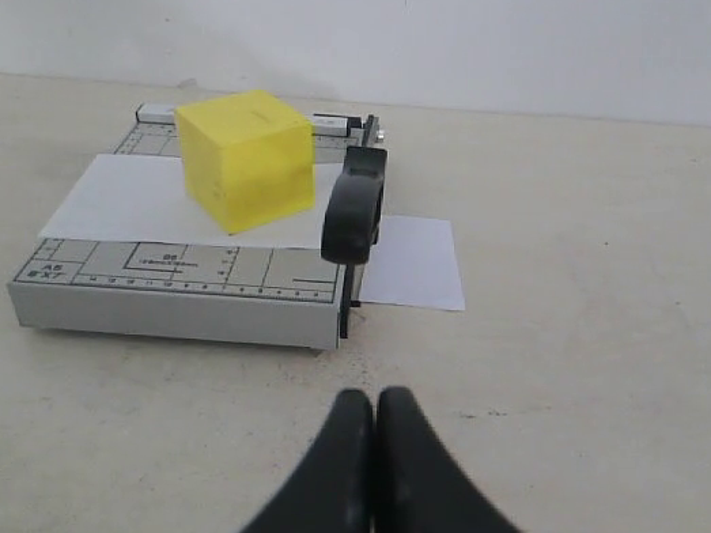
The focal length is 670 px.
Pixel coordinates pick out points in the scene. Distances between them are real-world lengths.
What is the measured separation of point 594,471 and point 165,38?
0.54 metres

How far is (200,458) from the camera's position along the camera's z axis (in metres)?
0.32

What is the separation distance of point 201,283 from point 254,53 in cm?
35.0

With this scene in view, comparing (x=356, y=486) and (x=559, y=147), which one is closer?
(x=356, y=486)

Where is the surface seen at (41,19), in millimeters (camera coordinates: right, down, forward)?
(-296, -234, 648)

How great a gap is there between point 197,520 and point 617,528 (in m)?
0.18

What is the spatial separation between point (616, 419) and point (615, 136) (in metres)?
0.36

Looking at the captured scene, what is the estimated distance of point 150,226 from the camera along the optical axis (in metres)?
0.41

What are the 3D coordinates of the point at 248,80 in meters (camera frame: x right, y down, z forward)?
(-0.106, -0.183, 0.664)

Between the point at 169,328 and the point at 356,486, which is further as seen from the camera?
the point at 169,328

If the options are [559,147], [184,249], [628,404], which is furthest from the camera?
[559,147]

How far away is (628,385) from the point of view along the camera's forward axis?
14.46 inches

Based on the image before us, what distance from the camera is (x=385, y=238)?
474mm

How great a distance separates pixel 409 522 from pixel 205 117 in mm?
354

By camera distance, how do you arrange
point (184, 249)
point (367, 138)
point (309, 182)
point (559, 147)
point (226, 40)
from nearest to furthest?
point (184, 249) → point (309, 182) → point (367, 138) → point (559, 147) → point (226, 40)

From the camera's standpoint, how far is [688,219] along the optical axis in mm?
507

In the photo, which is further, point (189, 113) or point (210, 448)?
point (189, 113)

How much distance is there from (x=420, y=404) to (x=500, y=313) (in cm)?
9.3

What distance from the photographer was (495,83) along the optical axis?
2.081 feet

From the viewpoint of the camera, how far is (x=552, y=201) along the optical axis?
523 mm

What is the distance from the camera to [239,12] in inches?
24.44

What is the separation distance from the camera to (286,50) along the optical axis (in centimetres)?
63.9

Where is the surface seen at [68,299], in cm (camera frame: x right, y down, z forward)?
(-15.3, 1.8, 36.5)
